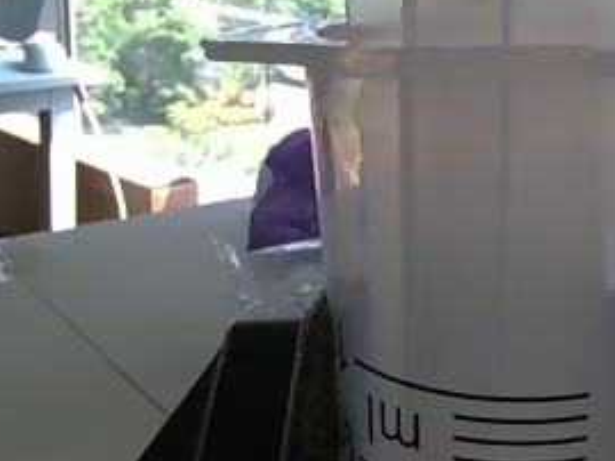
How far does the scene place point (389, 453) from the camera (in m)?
0.084

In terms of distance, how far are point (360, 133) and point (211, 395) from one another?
1.00 inches

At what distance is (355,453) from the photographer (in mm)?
87

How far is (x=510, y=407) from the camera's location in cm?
7.7

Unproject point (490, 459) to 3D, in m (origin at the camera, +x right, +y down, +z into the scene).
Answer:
(0.016, 0.021, 0.079)

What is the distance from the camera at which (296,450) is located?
0.068 meters

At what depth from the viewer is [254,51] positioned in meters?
0.082

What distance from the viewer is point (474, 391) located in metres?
0.078

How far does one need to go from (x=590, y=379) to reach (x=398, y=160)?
0.025 m

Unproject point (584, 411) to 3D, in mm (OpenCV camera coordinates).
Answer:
(24, 16, 77)

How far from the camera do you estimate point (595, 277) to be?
0.243 ft

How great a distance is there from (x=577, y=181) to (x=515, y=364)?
0.016m

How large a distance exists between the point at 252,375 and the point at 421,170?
0.073 feet

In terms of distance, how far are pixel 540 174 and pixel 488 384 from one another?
0.062ft

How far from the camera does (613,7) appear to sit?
72 millimetres

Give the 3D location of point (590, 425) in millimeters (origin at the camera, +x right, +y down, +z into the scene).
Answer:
(25, 17, 78)

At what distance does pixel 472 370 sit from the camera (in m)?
0.077
